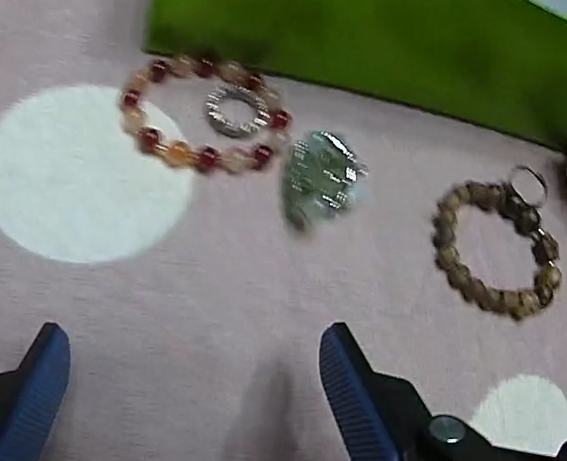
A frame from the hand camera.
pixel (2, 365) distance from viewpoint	0.12 metres
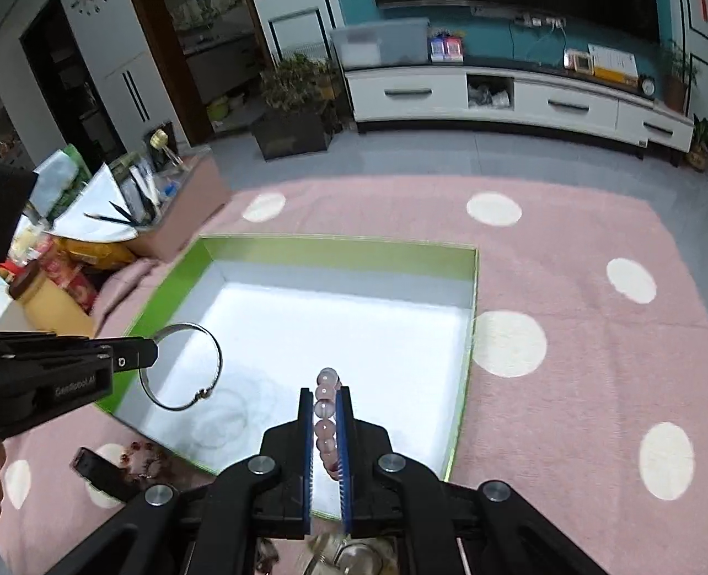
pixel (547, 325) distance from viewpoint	0.27 metres
